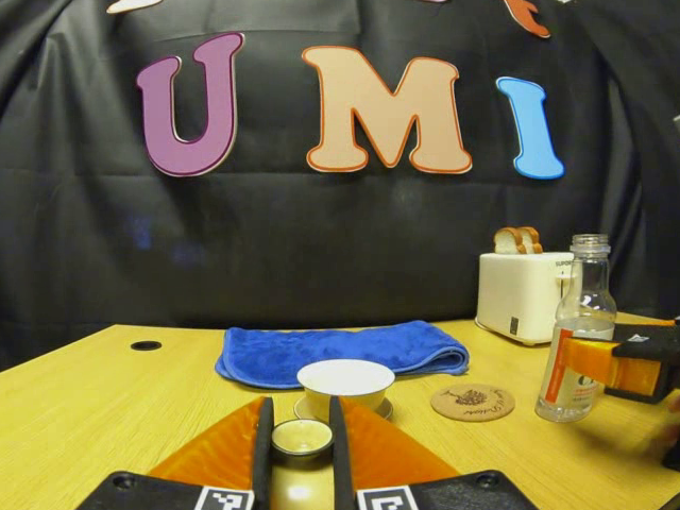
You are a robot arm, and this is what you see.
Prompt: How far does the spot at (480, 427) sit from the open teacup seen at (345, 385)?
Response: About 5.3 inches.

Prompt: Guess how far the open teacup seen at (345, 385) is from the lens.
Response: About 10.5 inches.

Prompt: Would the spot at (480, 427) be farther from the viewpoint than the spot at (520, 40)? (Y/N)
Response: N.

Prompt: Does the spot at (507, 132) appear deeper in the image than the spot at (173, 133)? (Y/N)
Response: Y.

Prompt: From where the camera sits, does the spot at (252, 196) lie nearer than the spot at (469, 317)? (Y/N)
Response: Y.

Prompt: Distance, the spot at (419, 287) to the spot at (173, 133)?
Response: About 22.5 inches.

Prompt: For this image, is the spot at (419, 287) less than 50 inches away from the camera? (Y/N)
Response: Y.

